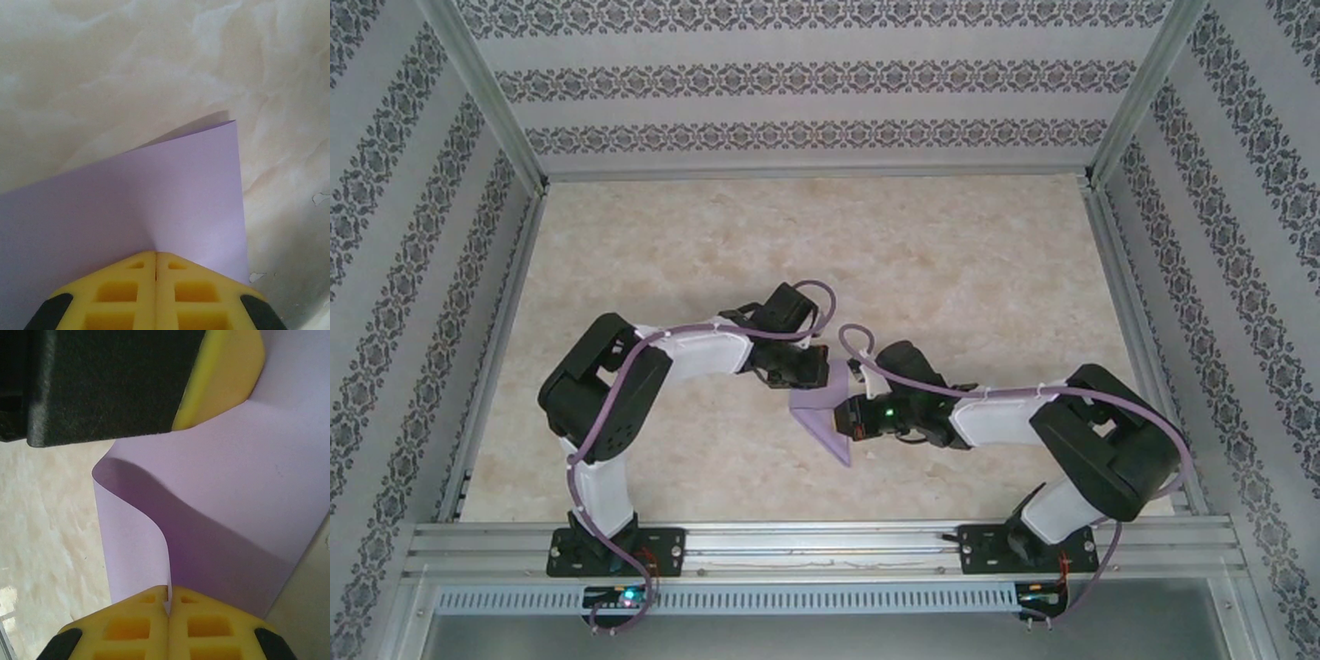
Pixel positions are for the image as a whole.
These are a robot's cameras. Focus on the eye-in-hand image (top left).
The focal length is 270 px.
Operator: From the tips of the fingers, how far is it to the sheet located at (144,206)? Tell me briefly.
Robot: The sheet located at (144,206) sits 23 mm from the gripper's fingertips.
